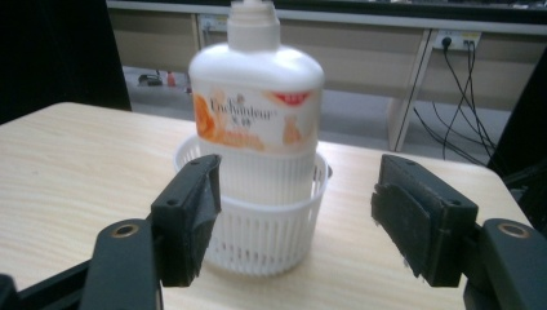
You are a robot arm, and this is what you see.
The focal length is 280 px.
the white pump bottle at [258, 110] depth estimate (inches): 7
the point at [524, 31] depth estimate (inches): 45
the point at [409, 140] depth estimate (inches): 68
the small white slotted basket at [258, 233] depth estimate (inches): 9
